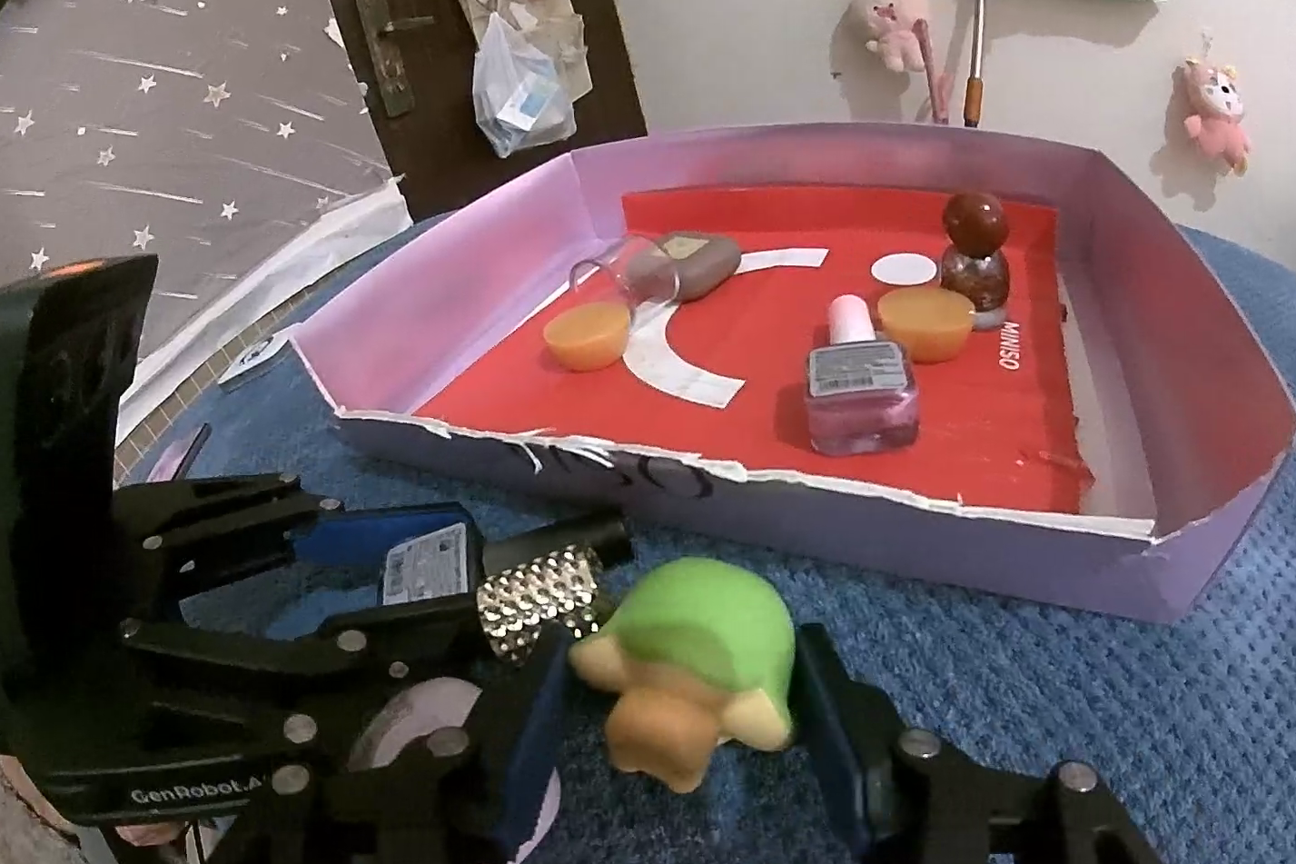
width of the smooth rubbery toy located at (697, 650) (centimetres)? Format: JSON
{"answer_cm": 3.8}

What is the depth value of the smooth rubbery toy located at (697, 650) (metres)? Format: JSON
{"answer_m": 0.097}

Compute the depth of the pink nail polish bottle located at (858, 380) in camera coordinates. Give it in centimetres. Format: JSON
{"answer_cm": 15.6}

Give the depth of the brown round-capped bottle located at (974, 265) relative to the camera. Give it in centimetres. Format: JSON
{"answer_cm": 18.0}

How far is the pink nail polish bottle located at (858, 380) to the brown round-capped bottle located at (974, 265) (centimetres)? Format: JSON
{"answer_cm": 8.6}

